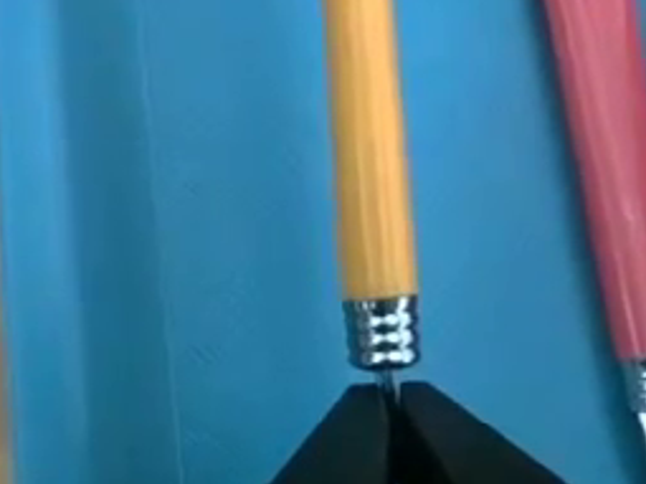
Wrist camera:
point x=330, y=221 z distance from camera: 135 mm.
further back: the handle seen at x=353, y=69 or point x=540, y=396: Point x=540, y=396.
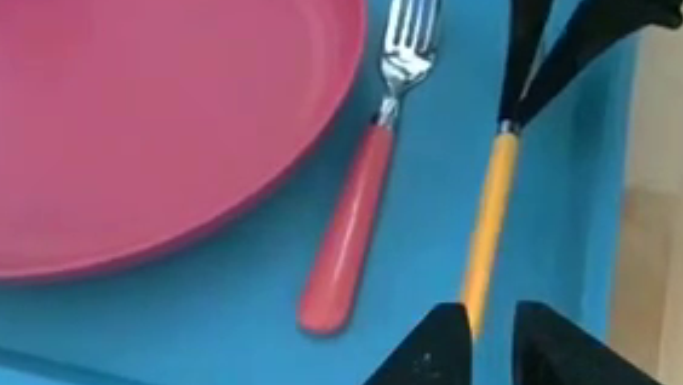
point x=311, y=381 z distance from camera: 285 mm.
